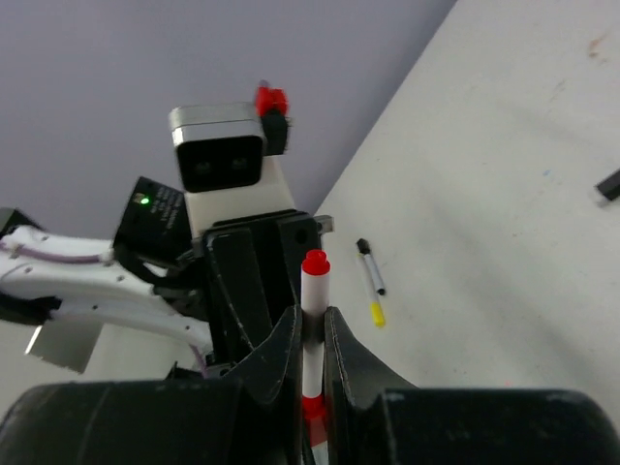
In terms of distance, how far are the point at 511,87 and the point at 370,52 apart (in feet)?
0.952

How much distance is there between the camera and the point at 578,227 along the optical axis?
30.6 cm

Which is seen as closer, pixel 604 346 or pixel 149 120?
pixel 604 346

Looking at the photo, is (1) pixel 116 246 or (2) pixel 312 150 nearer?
(1) pixel 116 246

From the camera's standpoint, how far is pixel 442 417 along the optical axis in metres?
0.032

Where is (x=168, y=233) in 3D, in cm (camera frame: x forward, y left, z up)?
(26.0, 10.2, 0.3)

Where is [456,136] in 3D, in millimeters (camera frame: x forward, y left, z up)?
(474, -173, 128)

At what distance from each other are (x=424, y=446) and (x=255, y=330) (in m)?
0.162

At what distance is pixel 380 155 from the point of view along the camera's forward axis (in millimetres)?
617

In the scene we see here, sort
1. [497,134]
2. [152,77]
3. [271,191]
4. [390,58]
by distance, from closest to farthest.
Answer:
[271,191] < [497,134] < [152,77] < [390,58]

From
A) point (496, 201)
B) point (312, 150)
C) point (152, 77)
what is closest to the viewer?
point (496, 201)

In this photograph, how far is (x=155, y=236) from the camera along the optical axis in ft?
0.847

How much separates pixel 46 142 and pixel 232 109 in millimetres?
604

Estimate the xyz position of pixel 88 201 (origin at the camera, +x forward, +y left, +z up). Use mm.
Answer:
(693, 420, 67)

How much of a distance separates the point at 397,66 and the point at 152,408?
0.718 m

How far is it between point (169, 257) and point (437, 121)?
407mm

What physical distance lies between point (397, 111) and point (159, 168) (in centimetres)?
42.8

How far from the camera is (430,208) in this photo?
46.7 cm

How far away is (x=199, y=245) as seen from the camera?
0.200m

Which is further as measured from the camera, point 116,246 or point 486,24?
point 486,24

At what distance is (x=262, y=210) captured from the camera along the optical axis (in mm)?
218

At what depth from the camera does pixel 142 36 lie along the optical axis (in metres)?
0.562

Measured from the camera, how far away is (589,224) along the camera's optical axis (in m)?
0.300
